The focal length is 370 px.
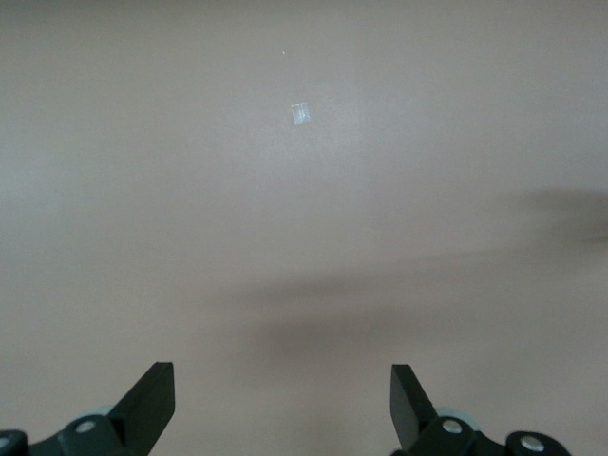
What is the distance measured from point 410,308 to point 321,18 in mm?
454

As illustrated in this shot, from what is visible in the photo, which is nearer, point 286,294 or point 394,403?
point 394,403

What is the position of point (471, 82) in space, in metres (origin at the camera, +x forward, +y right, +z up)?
(0.530, 0.239, 0.218)

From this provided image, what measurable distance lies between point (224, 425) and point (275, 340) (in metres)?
0.176

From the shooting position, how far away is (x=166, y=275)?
1.945 ft

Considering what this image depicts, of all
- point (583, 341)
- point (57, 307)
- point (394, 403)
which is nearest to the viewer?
point (394, 403)

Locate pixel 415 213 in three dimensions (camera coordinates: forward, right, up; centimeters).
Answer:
(56.0, 16.5, 2.9)

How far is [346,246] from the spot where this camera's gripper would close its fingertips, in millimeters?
416

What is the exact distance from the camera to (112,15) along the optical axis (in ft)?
1.782

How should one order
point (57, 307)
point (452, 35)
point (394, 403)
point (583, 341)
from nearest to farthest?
point (394, 403)
point (452, 35)
point (583, 341)
point (57, 307)

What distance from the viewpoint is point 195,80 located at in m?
0.549

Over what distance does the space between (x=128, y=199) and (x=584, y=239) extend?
705mm

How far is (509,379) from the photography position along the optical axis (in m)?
0.584

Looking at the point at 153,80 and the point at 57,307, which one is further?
the point at 57,307

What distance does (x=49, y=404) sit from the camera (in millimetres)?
633

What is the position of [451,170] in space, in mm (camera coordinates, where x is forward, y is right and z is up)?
(549, 216, 92)

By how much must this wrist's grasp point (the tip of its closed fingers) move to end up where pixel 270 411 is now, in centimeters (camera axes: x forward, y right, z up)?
(44.7, -5.1, -23.8)

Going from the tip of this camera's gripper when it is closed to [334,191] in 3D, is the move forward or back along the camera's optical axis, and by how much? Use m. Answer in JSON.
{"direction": "forward", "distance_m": 0.397}

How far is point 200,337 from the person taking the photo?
0.602m

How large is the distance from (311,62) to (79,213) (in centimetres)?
43.4

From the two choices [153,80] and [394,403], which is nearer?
[394,403]

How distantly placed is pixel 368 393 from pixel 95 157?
57.6 centimetres

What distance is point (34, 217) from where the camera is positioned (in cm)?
59.1

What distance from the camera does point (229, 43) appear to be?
54.0cm

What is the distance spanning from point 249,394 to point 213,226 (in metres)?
0.286

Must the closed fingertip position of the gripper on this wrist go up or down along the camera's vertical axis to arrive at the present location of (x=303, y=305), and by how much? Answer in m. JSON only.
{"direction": "down", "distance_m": 0.054}

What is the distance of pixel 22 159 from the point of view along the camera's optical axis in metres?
0.580
